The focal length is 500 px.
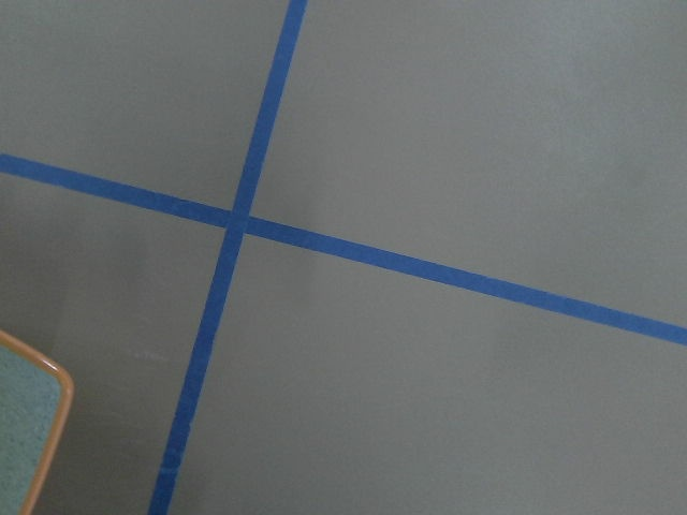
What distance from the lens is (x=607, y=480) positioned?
0.285 m

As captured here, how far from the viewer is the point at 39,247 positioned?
26.6 centimetres

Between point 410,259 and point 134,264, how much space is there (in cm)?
15.2

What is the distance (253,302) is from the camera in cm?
27.4

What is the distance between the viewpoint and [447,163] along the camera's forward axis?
28.9cm

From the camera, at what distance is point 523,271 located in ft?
0.949

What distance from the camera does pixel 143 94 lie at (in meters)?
0.277

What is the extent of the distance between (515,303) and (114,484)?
0.240 metres

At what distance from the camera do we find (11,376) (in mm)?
204

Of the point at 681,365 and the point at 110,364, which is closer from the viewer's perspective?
the point at 110,364

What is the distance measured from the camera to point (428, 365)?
28.1 centimetres

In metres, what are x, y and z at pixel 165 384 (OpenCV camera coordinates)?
(-0.095, 0.067, 0.267)

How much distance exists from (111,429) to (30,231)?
114 mm

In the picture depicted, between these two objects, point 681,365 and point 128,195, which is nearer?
point 128,195

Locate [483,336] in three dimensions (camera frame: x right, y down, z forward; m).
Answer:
(0.080, 0.044, 0.285)

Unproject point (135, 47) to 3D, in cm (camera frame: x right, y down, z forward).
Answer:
(-11.6, -11.9, 27.8)

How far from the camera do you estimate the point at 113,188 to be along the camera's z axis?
0.271m

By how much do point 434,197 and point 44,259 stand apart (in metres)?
0.216

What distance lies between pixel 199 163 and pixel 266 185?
3.9 centimetres

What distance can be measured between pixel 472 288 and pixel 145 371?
0.186m
